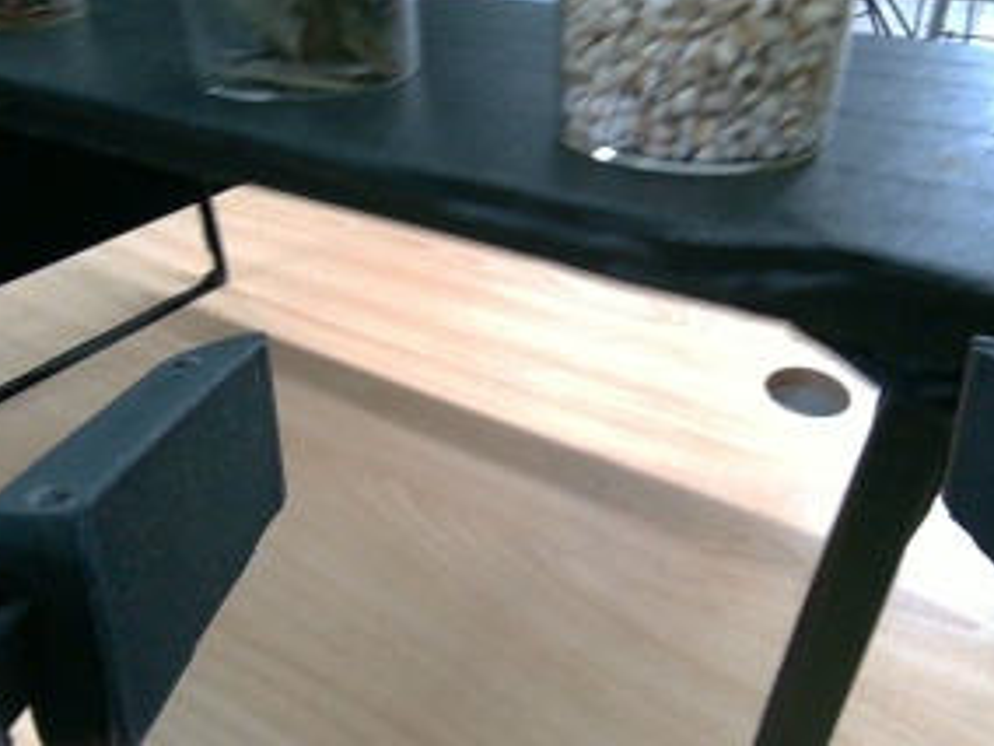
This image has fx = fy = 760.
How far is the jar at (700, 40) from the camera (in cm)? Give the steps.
True span: about 6.0 cm
Endpoints: (561, 40), (845, 40)
Span in pixels = 845 - 561 = 284 px
Distance from the camera = focal length * true span / span in pixels = 760 * 6.0 / 284 = 16.1 cm
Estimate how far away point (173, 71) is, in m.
0.235
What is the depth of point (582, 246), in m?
0.152
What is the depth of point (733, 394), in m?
0.449
